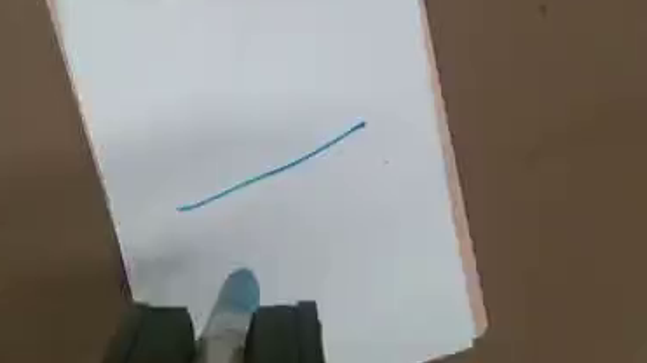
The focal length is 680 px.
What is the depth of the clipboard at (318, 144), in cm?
43.0
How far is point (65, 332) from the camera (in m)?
0.410
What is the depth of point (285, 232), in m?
0.428
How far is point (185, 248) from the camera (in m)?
0.417
